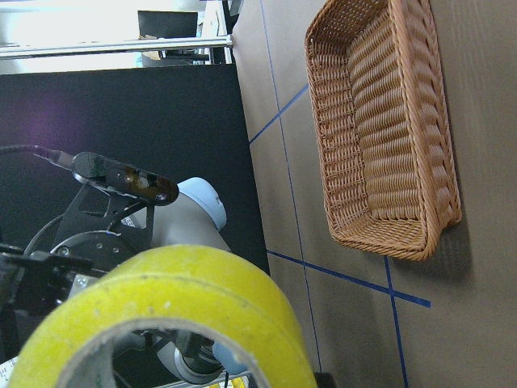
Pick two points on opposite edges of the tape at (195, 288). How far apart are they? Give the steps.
True span ≈ 7.4 cm
Edge pixels: (48, 316), (295, 316)
Span in the image = 295 − 48 = 247 px
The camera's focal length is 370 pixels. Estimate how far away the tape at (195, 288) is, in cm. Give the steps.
Depth = focal length × true span ÷ span in the image = 370 × 7.4 ÷ 247 = 11.1 cm
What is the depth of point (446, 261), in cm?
45.6
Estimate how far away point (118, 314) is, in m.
0.104
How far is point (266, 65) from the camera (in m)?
1.025
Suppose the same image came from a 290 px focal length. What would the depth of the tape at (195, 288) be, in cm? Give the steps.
Depth = focal length × true span ÷ span in the image = 290 × 7.4 ÷ 247 = 8.7 cm
